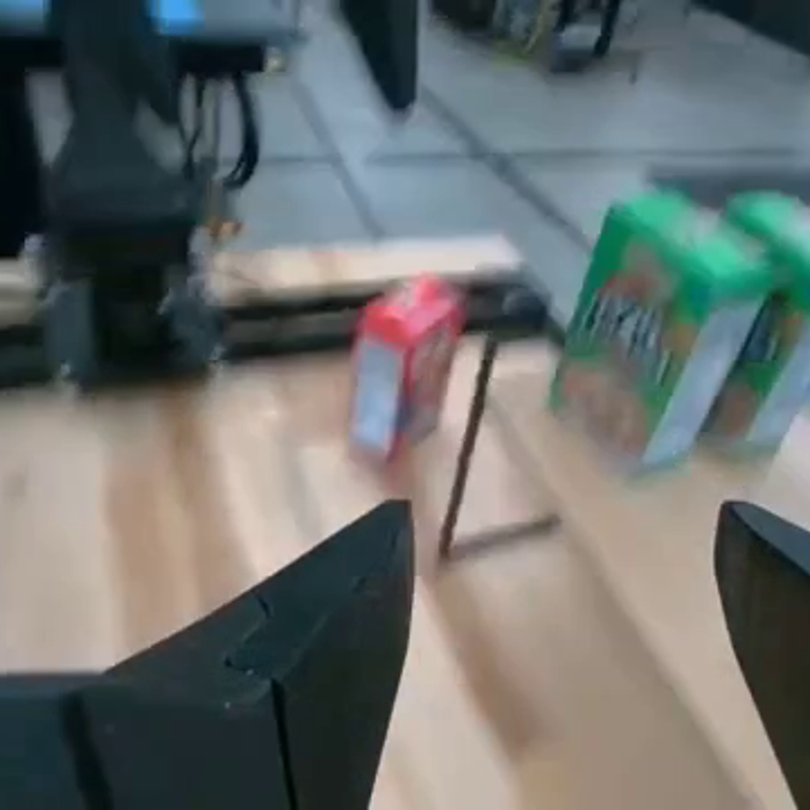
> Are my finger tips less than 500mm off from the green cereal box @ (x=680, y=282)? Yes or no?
yes
